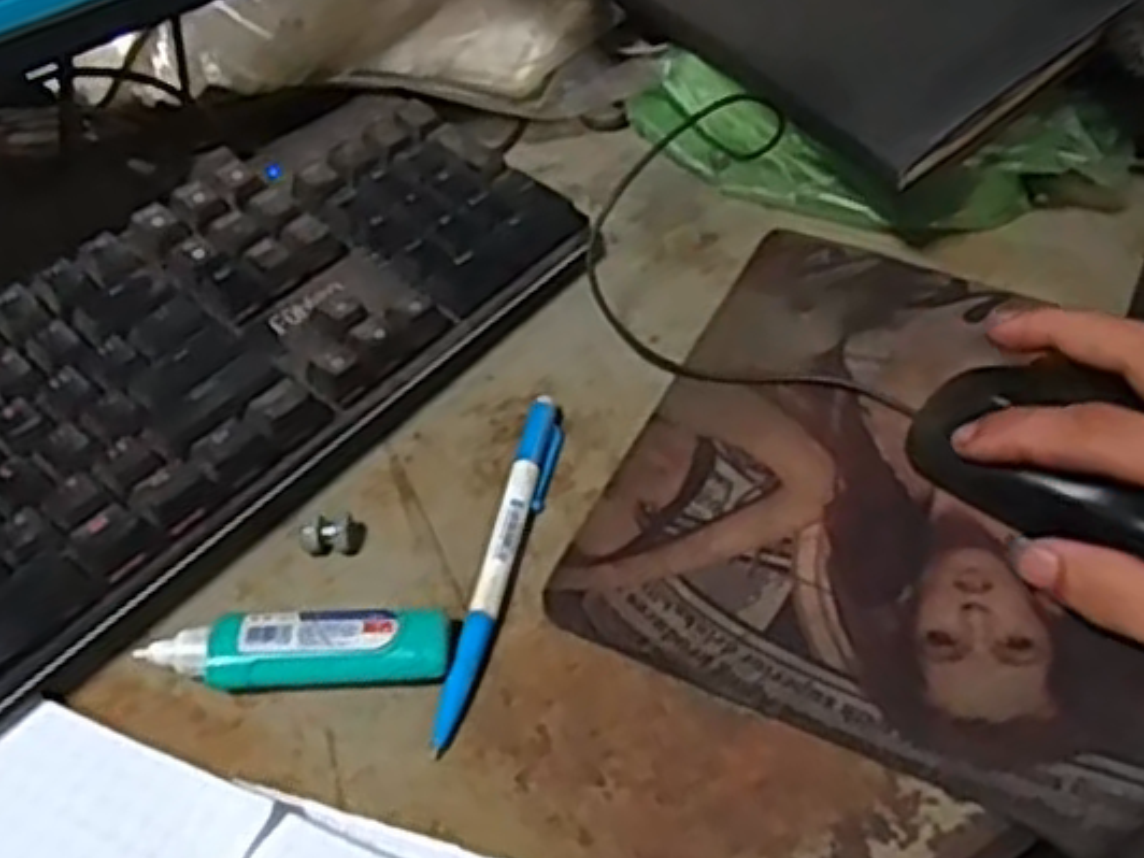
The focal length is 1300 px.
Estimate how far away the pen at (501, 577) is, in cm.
43.3
